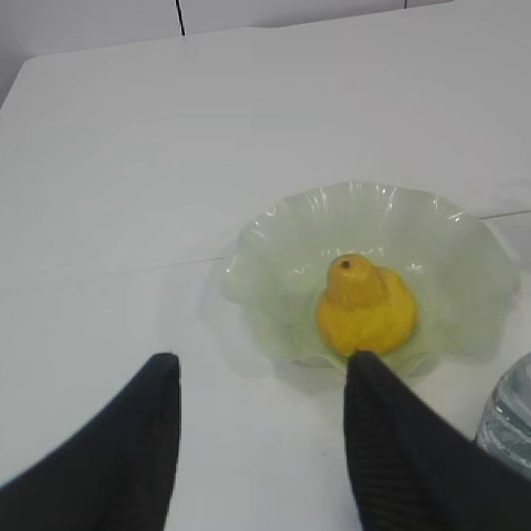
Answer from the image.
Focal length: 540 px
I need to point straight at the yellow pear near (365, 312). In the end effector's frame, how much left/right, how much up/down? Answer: right 3.0 in, down 4.2 in
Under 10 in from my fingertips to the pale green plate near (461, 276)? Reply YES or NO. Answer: NO
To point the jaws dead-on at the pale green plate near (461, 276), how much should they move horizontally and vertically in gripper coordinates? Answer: right 6.5 in, down 4.2 in
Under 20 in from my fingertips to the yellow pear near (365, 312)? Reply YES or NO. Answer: YES
